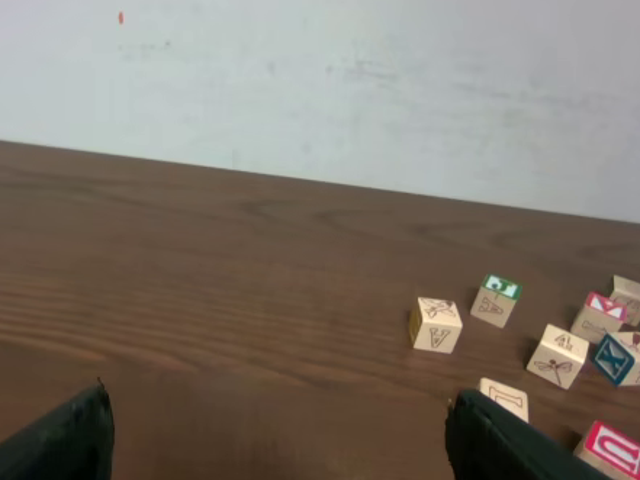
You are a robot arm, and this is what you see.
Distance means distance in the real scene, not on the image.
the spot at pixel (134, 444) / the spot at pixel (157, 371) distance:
2 inches
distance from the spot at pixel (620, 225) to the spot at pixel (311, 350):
20 inches
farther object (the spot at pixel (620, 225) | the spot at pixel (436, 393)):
The spot at pixel (620, 225)
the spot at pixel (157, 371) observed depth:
12 inches
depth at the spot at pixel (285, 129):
23 inches
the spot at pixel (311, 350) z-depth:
14 inches
